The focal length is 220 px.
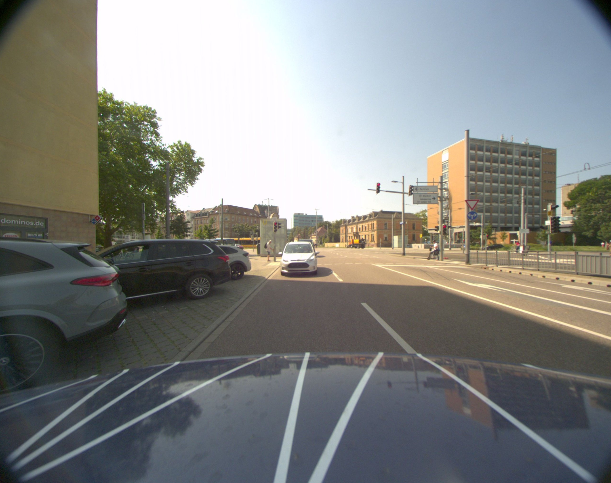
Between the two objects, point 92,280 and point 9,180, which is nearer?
point 92,280

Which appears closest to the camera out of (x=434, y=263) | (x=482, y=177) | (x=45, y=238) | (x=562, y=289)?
(x=562, y=289)

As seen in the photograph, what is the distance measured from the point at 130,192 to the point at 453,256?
36.5m

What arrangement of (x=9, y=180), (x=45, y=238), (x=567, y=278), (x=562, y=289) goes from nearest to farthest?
1. (x=562, y=289)
2. (x=567, y=278)
3. (x=9, y=180)
4. (x=45, y=238)

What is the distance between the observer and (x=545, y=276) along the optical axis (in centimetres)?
948

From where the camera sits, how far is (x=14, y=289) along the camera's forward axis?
228cm

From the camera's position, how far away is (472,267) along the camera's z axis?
1335 centimetres

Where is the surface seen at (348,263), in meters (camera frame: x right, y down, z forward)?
(3.02, 1.61, 15.29)

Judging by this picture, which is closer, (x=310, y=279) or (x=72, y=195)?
(x=310, y=279)

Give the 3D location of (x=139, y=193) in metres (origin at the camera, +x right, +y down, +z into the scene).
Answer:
(-17.00, -4.88, 22.42)

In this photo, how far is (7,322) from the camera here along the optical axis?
216 centimetres

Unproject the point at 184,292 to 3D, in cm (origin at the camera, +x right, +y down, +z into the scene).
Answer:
(-313, 133, 564)

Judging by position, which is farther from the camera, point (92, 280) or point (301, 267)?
point (301, 267)

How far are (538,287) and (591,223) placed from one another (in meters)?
84.6

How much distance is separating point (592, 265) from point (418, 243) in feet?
211

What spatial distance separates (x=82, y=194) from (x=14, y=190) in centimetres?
311

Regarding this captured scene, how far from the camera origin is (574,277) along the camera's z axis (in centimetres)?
865

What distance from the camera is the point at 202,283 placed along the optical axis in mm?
5924

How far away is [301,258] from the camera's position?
9.80m

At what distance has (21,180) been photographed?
10.4 m

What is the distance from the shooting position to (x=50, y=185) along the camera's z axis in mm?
11611

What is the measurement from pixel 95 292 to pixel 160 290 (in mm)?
2795

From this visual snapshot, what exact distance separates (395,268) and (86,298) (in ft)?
41.1
